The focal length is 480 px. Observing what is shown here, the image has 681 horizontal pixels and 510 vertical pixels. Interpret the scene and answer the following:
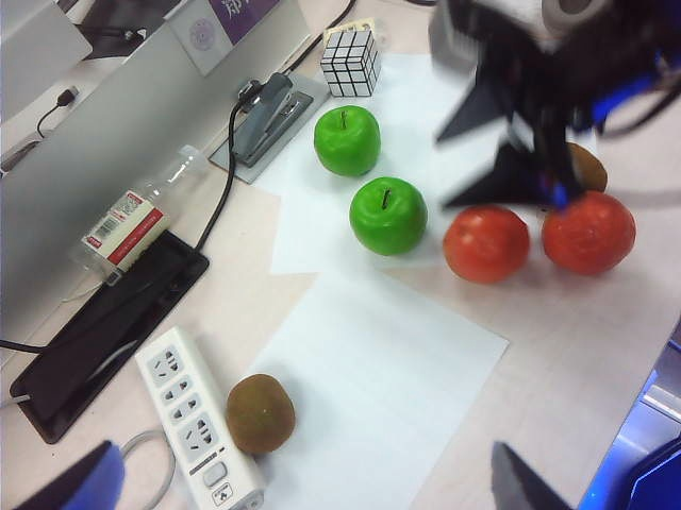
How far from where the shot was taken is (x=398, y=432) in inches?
17.47

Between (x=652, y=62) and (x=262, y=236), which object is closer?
(x=652, y=62)

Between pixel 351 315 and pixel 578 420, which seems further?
pixel 351 315

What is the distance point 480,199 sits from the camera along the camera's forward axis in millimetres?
350

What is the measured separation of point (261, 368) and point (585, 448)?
1.021 ft

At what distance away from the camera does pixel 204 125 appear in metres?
0.674

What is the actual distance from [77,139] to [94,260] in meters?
0.140

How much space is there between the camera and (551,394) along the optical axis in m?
0.425

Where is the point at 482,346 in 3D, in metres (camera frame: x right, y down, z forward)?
(0.126, 0.086, 0.460)

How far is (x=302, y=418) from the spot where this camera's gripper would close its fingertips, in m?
0.400

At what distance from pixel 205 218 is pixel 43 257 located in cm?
19.5

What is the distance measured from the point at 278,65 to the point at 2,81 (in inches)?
13.84

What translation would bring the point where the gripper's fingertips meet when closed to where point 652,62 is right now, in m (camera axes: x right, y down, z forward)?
(0.185, -0.151, 0.185)

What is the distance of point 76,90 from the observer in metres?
0.743

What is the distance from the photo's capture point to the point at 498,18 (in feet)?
0.923

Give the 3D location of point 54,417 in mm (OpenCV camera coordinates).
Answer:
(-330, 180, 543)

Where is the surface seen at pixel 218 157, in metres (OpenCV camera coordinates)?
(-0.183, -0.138, 0.675)

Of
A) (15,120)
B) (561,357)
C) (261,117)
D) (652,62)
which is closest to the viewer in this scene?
(652,62)

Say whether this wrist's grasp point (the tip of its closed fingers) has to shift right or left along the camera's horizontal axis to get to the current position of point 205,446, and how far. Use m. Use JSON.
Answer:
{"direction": "left", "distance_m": 0.124}

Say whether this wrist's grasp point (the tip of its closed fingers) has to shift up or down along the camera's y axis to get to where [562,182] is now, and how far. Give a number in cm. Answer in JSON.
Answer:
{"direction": "up", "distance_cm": 8.2}

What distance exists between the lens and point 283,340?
52.0 centimetres

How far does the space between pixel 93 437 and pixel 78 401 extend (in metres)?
0.048

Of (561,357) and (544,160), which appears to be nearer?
(544,160)

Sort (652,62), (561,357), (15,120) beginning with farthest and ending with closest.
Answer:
1. (15,120)
2. (561,357)
3. (652,62)

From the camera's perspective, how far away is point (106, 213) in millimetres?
593

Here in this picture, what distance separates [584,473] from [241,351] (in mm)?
344

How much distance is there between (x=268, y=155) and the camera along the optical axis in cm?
65.2
